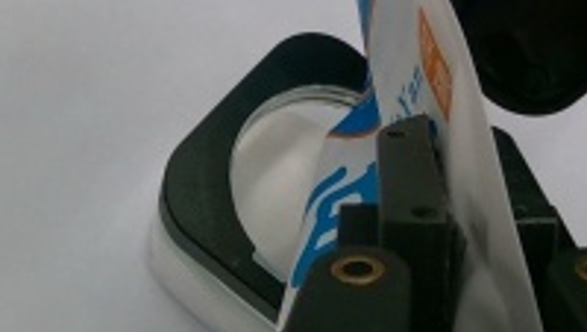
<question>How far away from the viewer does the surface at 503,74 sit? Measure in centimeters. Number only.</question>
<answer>17.6</answer>
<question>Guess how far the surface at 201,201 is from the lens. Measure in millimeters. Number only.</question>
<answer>159</answer>
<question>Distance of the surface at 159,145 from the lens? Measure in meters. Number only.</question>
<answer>0.247</answer>
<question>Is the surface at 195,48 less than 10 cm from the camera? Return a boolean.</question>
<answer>false</answer>
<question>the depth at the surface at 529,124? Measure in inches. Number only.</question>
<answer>11.6</answer>
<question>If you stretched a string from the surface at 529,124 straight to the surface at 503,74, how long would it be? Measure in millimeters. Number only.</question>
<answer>131</answer>
